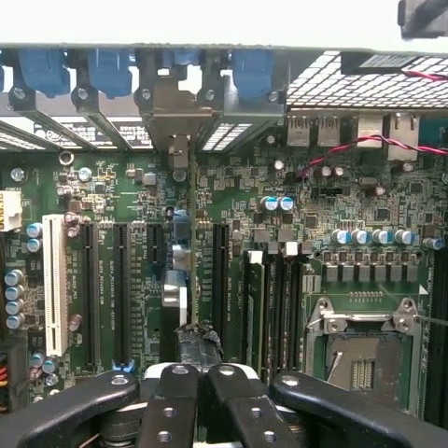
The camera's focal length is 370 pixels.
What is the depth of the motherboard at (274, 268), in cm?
23.7
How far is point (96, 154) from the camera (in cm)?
22.6
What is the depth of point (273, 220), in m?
0.23
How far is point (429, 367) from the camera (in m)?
0.24
